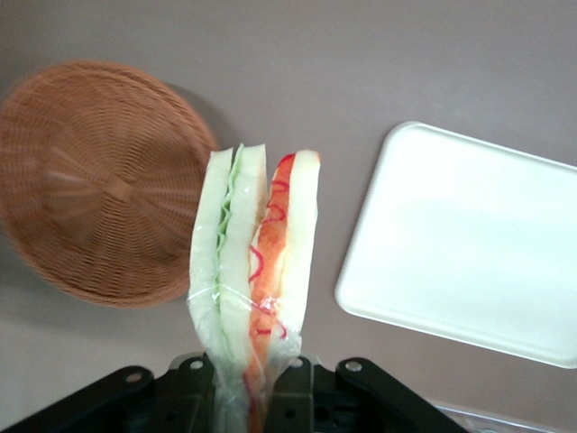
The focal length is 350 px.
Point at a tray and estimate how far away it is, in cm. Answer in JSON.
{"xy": [469, 244], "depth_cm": 45.7}
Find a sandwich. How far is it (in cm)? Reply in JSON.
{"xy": [252, 280], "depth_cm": 11.7}
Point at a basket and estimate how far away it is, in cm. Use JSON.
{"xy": [99, 180], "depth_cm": 44.9}
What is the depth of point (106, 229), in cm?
46.6
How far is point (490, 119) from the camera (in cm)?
41.7
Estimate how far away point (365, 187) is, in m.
0.446
